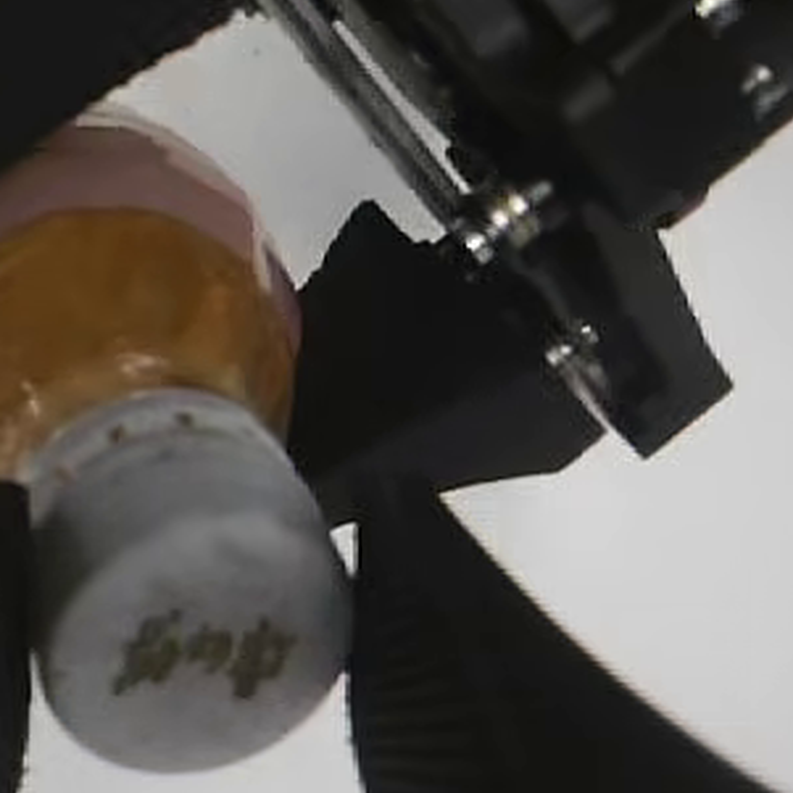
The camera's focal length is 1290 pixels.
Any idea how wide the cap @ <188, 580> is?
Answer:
2.6 centimetres
